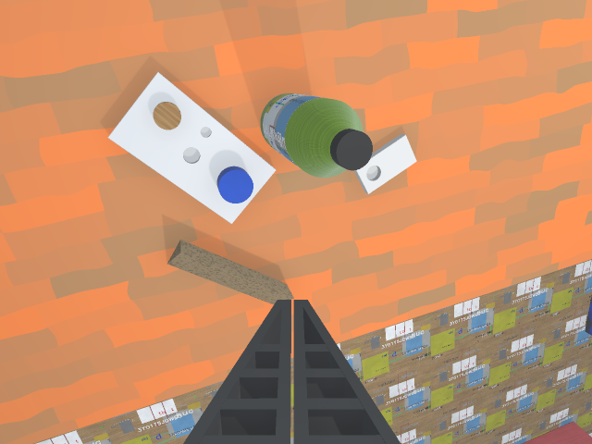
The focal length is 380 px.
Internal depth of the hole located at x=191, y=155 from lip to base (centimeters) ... 0.7 centimetres
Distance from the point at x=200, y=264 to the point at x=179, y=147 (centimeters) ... 13.7 centimetres
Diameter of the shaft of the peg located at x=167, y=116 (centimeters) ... 2.8 centimetres
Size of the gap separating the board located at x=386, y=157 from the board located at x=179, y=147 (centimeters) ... 10.6 centimetres
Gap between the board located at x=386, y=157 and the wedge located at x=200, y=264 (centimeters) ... 16.7 centimetres
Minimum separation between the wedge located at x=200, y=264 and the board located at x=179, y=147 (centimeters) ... 4.9 centimetres
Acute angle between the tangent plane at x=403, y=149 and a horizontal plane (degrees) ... 0°
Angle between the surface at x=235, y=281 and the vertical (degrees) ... 43°
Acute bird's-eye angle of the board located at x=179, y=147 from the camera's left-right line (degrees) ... 42°
